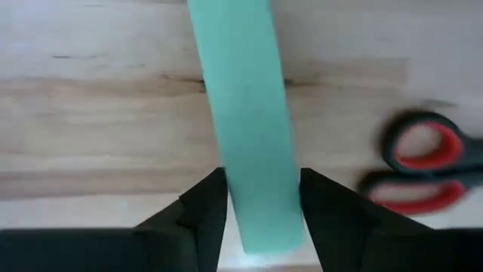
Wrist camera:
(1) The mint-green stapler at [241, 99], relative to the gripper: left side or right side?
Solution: Left.
